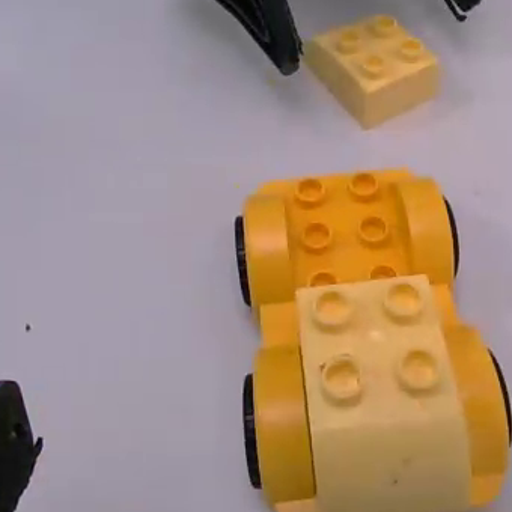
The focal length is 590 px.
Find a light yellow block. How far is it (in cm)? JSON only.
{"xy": [380, 71], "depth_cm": 20.8}
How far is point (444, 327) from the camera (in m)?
0.143
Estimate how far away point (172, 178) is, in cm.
21.0
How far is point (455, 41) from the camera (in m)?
0.252
